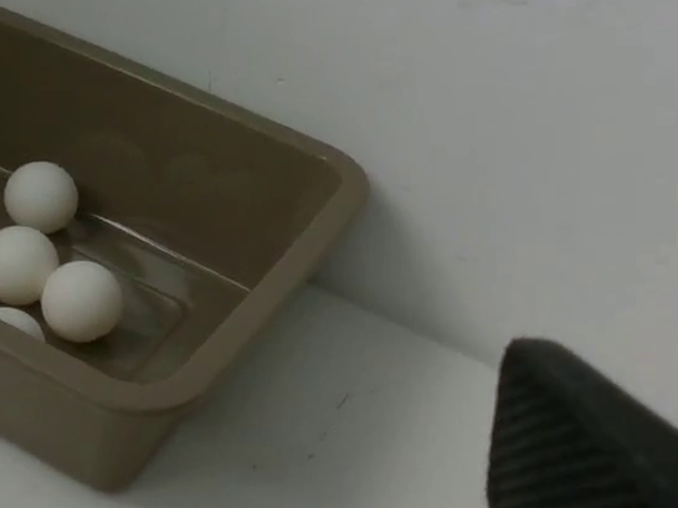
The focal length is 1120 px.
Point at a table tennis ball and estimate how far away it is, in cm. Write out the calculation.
Pixel: (85, 287)
Edges: (41, 301), (122, 301)
Span in the image = 122 − 41 = 81 px
True span ≈ 4.0 cm
Distance from the camera = focal length × true span ÷ span in the image = 1120 × 4.0 ÷ 81 = 55.3 cm
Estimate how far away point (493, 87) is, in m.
0.546
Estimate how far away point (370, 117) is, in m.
0.585
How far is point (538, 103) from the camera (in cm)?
53.8
